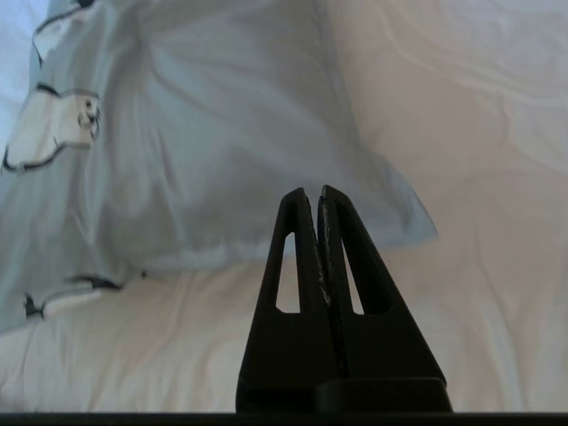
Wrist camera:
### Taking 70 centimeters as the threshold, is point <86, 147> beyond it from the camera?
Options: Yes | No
No

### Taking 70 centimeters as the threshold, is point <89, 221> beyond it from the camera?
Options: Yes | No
No

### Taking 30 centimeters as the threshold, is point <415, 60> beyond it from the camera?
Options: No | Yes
Yes

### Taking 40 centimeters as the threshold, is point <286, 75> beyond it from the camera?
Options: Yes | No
No

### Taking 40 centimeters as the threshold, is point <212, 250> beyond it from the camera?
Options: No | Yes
No

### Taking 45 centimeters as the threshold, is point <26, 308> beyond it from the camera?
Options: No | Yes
No

